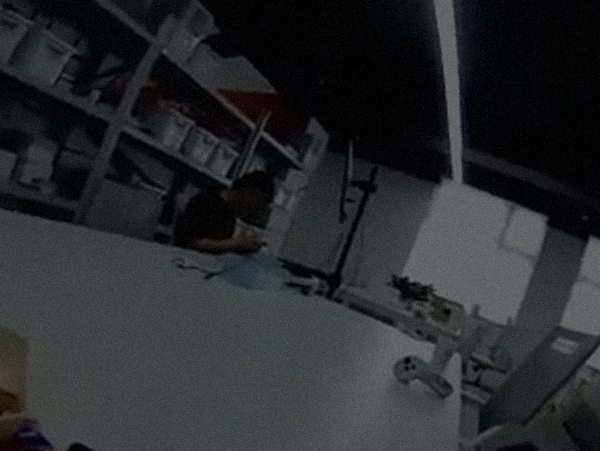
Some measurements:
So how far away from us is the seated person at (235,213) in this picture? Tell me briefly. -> Close to 2.34 meters.
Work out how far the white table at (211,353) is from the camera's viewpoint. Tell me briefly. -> 0.55 meters, roughly.
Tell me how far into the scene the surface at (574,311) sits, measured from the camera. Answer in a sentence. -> That's 4.43 meters.
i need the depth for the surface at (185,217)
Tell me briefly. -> Around 2.28 meters.
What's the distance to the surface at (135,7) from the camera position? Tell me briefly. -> 2.77 meters.
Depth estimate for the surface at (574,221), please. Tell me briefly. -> 4.73 meters or so.
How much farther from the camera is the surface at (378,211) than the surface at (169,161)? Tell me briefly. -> 2.51 meters farther.
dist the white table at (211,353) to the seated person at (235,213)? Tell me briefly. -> Roughly 1.82 meters.
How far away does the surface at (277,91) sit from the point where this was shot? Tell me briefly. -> 4.73 meters or so.
